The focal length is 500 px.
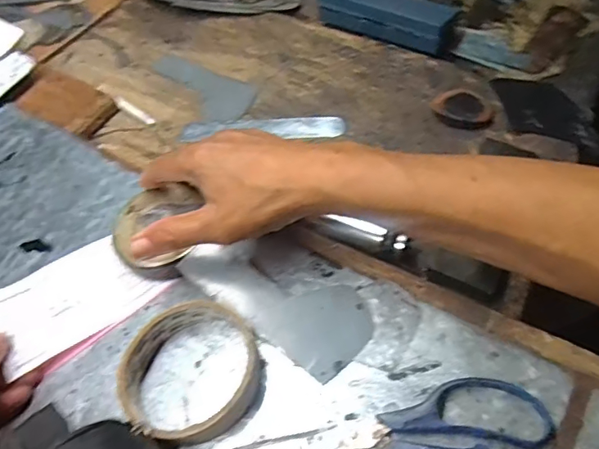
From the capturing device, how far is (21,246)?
1.377ft

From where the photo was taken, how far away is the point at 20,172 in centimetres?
46.5

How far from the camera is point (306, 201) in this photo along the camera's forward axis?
292 millimetres

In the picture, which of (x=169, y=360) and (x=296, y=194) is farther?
(x=169, y=360)

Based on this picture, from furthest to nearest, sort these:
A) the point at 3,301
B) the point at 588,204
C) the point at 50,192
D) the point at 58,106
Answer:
the point at 58,106 → the point at 50,192 → the point at 3,301 → the point at 588,204

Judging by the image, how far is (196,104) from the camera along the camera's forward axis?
1.735 ft

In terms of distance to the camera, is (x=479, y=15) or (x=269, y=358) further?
(x=479, y=15)

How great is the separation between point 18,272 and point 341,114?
1.012ft

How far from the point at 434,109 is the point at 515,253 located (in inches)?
9.68

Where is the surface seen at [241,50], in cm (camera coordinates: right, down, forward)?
(-6.4, -19.7, 56.5)

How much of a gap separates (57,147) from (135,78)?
0.129 m

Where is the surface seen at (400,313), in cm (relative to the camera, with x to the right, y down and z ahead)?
(6.8, 6.0, 32.9)

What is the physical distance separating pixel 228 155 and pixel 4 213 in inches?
9.42

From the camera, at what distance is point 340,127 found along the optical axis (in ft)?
1.571

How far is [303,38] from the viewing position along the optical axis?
568 mm

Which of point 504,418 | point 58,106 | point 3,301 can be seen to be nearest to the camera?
point 504,418

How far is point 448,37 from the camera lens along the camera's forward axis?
56.7cm

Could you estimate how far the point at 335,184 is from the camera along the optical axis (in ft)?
0.923

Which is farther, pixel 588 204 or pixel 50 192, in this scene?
pixel 50 192

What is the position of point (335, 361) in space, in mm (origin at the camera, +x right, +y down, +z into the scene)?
(24, 88, 321)

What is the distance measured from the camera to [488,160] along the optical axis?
26.5 cm

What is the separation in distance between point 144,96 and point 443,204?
15.38 inches

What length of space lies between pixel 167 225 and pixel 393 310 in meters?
0.157
